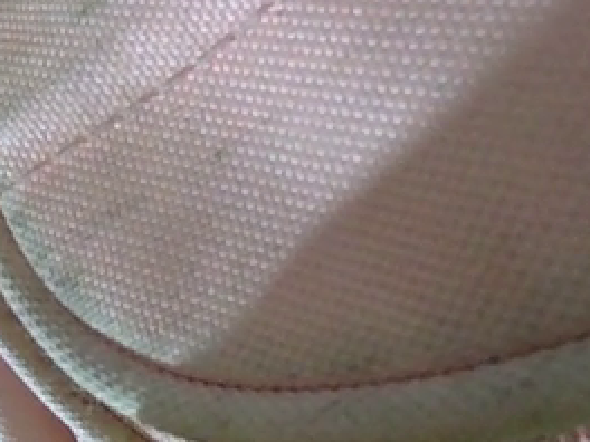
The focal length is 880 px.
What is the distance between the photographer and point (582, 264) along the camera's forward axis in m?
0.06

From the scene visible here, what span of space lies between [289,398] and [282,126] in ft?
0.07

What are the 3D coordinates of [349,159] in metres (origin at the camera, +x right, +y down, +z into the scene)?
(0.004, -0.005, 0.068)

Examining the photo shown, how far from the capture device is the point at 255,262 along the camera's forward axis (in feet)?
0.24

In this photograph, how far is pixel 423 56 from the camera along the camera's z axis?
6.5 centimetres

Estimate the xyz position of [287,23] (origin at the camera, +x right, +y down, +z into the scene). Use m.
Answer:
(-0.001, -0.015, 0.068)

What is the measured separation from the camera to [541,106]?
0.06 metres

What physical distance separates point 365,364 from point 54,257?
0.03 meters

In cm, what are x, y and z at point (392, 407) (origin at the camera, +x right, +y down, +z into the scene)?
(0.7, 1.4, 6.7)

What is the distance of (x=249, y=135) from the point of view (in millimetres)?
71

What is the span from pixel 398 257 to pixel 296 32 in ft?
0.06

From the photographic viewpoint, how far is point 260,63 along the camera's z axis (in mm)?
69

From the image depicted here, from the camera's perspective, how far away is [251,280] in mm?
72

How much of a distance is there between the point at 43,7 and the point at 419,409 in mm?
47

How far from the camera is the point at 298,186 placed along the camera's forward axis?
0.07m

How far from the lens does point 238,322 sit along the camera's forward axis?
0.240 feet

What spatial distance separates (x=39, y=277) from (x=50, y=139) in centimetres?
1.3

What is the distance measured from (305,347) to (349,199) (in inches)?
0.49
